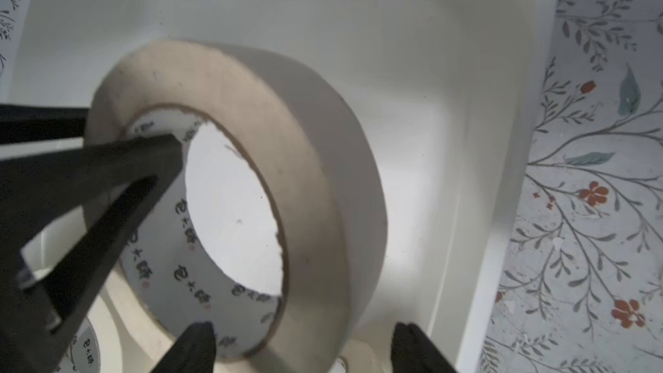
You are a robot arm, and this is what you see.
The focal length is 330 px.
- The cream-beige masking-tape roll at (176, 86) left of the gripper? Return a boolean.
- true
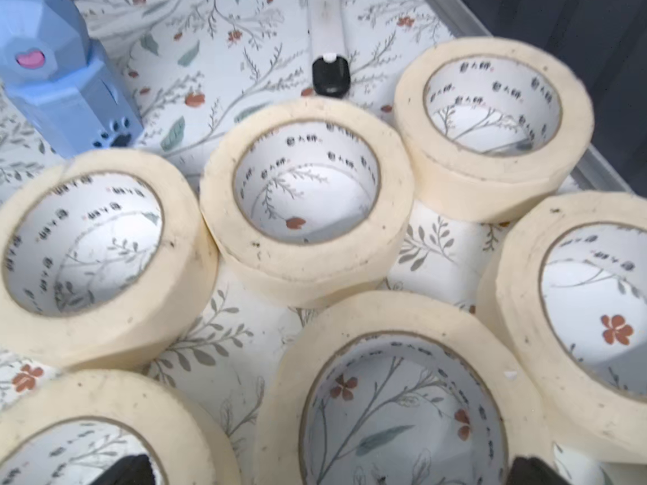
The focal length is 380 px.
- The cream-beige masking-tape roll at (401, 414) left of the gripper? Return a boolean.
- false
